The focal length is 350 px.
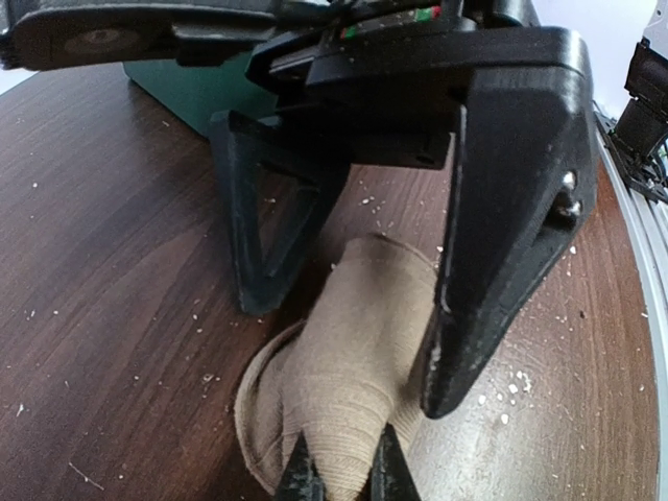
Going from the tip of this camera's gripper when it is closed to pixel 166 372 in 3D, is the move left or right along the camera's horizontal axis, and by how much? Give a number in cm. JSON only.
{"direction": "left", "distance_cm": 7.0}

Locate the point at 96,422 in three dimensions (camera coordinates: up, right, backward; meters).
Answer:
(-0.062, -0.094, -0.102)

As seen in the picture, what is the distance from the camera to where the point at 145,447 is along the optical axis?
101 mm

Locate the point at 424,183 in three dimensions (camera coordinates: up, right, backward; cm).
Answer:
(4.9, 5.1, -21.5)

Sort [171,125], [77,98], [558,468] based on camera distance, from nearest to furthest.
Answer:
1. [558,468]
2. [171,125]
3. [77,98]

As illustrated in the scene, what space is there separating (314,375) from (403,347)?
0.089ft

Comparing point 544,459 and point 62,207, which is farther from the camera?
point 62,207

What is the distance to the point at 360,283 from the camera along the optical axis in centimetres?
11.3

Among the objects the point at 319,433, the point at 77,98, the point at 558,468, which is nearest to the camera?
the point at 319,433

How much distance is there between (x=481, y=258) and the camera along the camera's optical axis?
0.199 ft

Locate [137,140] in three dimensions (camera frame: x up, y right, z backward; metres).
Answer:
(0.086, -0.148, -0.212)

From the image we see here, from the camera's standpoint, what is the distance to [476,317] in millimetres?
65

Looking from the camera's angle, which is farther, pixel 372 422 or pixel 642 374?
pixel 642 374

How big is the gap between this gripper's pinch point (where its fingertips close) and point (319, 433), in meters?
0.02

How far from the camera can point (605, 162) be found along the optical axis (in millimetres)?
302

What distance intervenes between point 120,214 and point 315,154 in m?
0.12

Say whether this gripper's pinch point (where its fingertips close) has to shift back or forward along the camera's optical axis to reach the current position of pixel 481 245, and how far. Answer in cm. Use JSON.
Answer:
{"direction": "back", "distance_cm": 3.3}

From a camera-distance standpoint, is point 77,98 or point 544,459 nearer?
point 544,459

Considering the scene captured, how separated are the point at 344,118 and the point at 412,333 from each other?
0.07m

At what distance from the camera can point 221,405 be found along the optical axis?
0.12 metres

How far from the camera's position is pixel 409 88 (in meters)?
0.07

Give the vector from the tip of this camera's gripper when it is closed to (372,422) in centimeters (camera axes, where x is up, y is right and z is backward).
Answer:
(1.4, 0.6, 1.6)

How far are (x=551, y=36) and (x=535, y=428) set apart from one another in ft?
0.47

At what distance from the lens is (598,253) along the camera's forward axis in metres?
0.20

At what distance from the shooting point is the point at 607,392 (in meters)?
0.14

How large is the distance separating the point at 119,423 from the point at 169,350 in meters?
0.04

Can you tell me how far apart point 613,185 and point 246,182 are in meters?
0.34
